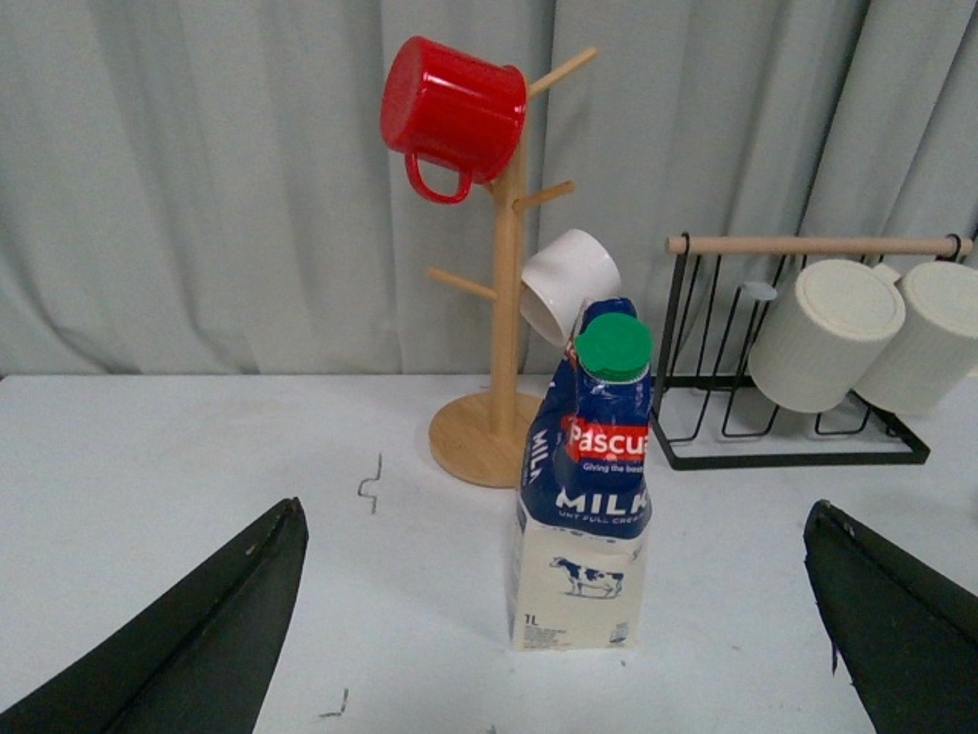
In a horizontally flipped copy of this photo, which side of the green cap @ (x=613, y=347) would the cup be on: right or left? right
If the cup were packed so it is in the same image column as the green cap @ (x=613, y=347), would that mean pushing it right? yes
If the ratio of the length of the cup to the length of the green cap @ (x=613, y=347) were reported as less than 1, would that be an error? yes
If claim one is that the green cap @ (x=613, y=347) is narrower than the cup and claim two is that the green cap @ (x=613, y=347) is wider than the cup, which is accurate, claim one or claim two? claim one
